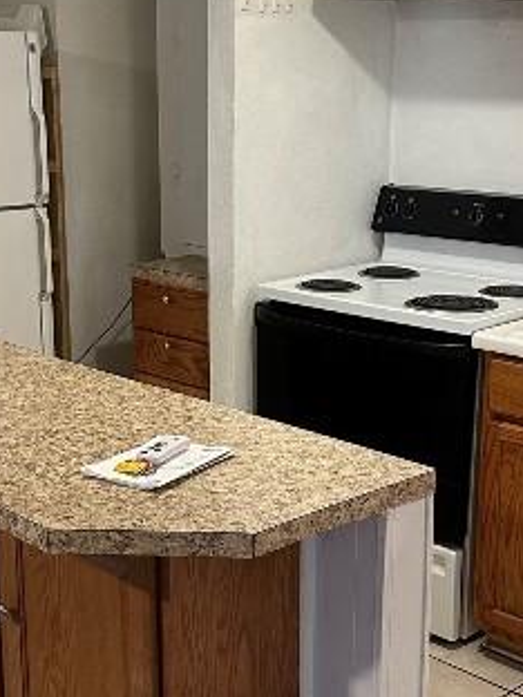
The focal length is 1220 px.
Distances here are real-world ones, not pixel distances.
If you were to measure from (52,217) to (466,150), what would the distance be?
4.86ft

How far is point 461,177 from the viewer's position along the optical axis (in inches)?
152

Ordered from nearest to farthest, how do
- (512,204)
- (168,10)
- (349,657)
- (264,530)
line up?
(264,530) < (349,657) < (512,204) < (168,10)

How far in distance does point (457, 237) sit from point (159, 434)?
1.98m

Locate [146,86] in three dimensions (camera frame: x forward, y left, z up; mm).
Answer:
(4615, 434, 982)

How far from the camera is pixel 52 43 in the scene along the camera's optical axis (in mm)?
4354

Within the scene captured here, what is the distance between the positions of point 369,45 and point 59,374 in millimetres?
1894

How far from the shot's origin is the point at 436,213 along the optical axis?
384cm

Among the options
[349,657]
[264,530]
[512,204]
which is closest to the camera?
[264,530]

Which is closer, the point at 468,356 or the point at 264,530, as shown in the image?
the point at 264,530

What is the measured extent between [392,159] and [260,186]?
62cm

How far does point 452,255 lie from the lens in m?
3.87

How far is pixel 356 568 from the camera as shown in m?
1.94

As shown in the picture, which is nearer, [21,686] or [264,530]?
[264,530]

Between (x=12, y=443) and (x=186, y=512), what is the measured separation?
450 mm

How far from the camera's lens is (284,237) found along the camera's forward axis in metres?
3.73

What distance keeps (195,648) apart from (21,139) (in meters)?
2.44

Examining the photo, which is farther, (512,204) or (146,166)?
(146,166)

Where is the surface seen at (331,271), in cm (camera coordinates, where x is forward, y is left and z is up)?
(388, -22, 24)

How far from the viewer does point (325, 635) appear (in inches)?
78.5

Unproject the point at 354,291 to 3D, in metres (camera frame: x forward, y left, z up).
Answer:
(3.57, -0.27, 0.16)

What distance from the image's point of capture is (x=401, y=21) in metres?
3.93

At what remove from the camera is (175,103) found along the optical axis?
4.40 meters
